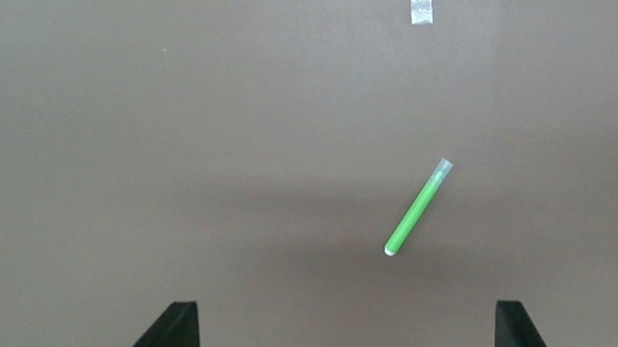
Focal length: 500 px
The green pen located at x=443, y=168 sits 43.5 centimeters from the gripper's fingertips.
